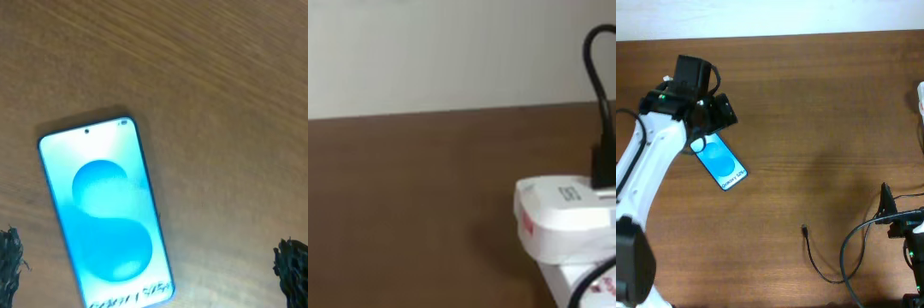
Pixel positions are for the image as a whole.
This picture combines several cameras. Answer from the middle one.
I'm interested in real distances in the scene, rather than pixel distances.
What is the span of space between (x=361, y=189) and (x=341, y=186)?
0.019 metres

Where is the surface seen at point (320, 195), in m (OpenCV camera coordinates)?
(-0.113, 0.033, 0.483)

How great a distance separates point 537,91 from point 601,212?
0.996ft

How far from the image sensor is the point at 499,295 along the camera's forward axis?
38.7 centimetres

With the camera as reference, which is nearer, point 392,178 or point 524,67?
point 392,178

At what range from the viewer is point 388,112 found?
634 mm

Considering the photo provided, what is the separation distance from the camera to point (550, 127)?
2.016ft

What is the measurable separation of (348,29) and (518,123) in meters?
0.184

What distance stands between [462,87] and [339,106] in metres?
0.124

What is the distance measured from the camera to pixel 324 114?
0.619 m

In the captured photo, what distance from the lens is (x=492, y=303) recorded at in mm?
380

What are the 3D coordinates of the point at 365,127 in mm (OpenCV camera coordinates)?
(-95, -26, 605)

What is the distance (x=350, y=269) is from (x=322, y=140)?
0.678 ft

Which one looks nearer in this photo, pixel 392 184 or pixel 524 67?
pixel 392 184

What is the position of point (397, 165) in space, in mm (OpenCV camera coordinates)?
(-56, 10, 533)

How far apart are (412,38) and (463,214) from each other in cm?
21.3

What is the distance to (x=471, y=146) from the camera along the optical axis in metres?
0.572

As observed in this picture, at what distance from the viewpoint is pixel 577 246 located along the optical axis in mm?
370

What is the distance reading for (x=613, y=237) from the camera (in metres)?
0.372

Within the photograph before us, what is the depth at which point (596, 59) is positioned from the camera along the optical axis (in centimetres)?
65.6
